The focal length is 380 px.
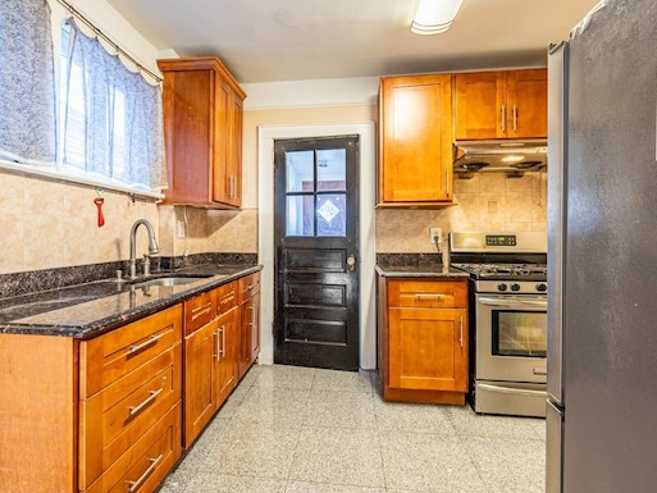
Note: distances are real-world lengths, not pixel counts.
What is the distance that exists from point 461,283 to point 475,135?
113 centimetres

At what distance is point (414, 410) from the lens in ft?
8.47

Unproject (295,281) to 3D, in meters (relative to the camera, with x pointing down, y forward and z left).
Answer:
(0.31, 3.35, 0.31)

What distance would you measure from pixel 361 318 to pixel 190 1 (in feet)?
8.52

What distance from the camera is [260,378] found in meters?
3.03

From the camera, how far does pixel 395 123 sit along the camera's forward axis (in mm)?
2917

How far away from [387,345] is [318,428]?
75cm

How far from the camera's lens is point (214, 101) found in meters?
2.68

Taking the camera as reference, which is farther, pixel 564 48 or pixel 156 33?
pixel 156 33

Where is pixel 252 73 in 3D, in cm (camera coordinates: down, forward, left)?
(-148, 319, 65)

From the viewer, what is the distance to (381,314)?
2.93 m

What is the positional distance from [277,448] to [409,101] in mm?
2530

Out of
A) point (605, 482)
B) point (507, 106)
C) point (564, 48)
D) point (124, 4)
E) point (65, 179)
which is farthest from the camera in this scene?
point (507, 106)

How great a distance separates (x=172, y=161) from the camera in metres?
2.69

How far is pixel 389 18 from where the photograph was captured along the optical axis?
2402 millimetres

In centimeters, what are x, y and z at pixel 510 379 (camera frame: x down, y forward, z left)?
(87, 253, -118)

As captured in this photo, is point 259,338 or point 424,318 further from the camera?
point 259,338

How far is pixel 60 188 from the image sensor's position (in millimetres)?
1830

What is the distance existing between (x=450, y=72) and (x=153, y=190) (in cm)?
246

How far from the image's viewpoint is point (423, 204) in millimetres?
2942

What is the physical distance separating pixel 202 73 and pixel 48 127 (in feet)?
4.33

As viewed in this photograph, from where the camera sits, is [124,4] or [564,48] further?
[124,4]

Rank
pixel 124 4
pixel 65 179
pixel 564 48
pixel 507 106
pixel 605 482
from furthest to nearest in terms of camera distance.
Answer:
pixel 507 106 → pixel 124 4 → pixel 65 179 → pixel 564 48 → pixel 605 482
